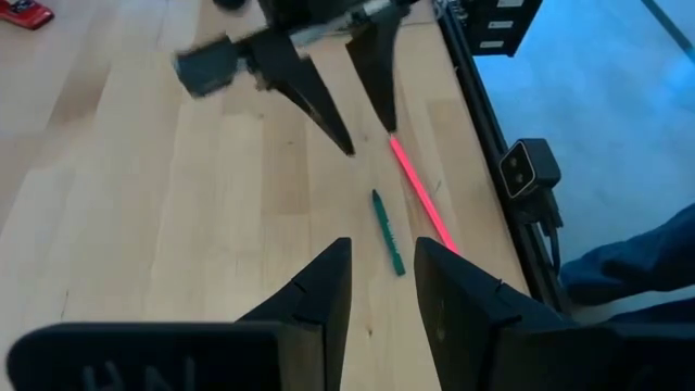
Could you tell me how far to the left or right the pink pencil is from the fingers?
right 0.041 meters
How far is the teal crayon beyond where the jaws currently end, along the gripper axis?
0.224 meters
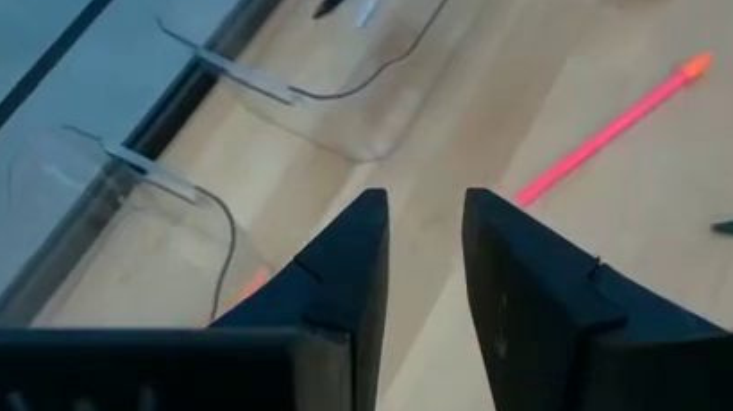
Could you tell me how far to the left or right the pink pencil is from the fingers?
right 0.209 meters
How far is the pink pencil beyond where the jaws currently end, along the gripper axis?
0.290 meters
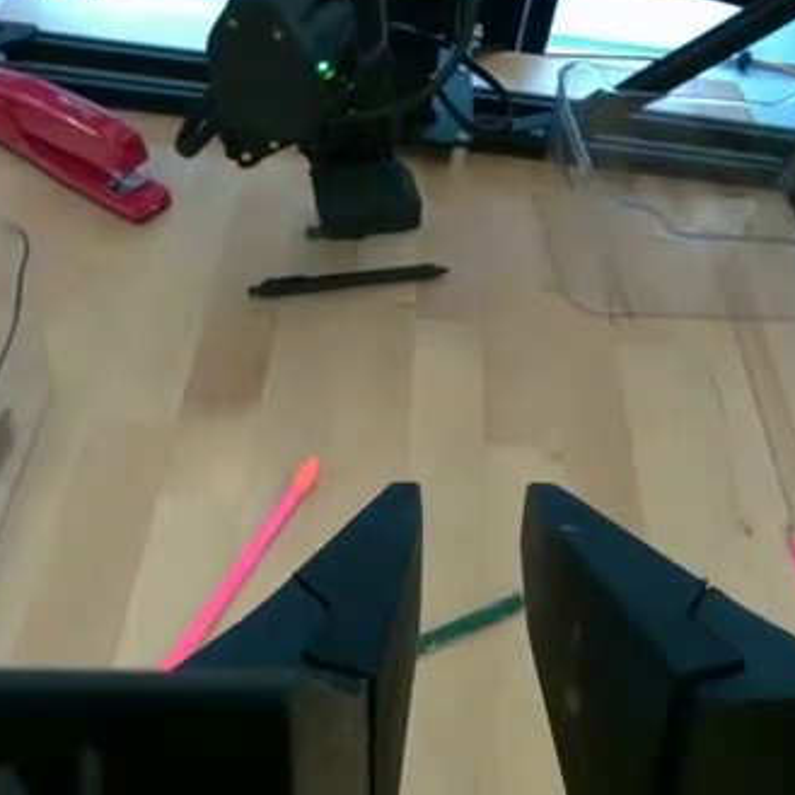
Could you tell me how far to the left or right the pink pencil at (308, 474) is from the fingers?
left 0.067 meters
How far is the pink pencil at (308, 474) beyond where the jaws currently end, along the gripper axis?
0.315 meters
